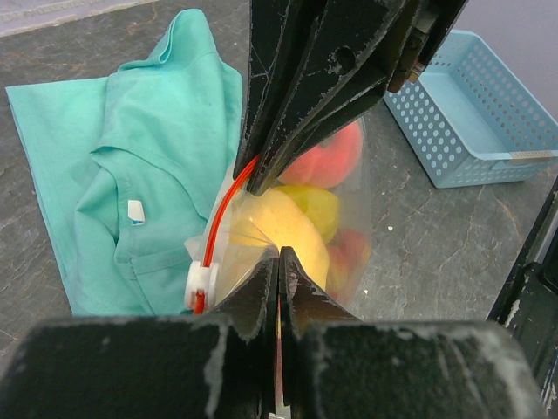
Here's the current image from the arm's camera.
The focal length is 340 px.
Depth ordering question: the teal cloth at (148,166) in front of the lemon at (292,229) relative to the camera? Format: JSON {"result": false}
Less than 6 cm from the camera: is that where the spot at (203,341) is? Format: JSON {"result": true}
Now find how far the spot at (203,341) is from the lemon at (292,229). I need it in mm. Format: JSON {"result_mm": 170}
